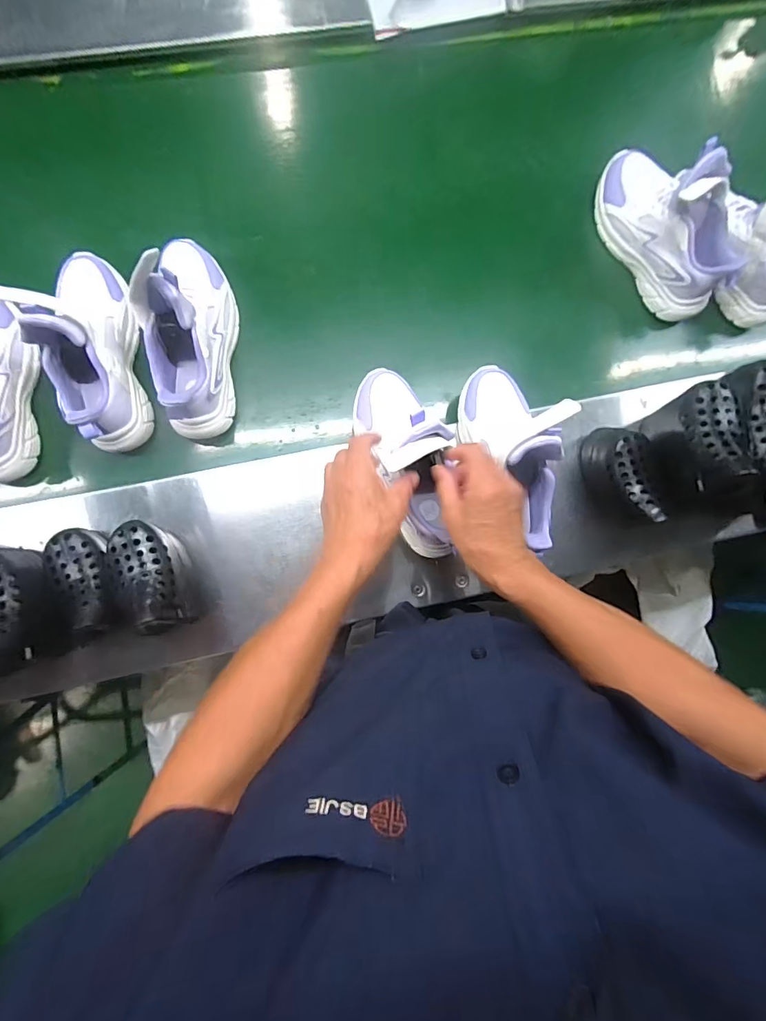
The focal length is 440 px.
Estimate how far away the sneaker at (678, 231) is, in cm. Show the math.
Edges: (705, 146), (704, 309)
True size parallel to the image plane ≈ 21.7 cm
Size in pixels = √((705 − 704)² + (309 − 146)²) = 163 px
Depth = focal length × true size / size in pixels = 440 × 21.7 / 163 = 58.6 cm
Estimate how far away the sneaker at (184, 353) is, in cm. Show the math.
Edges: (168, 242), (221, 436)
True size parallel to the image plane ≈ 24.4 cm
Size in pixels = √((221 − 168)² + (436 − 242)²) = 201 px
Depth = focal length × true size / size in pixels = 440 × 24.4 / 201 = 53.4 cm
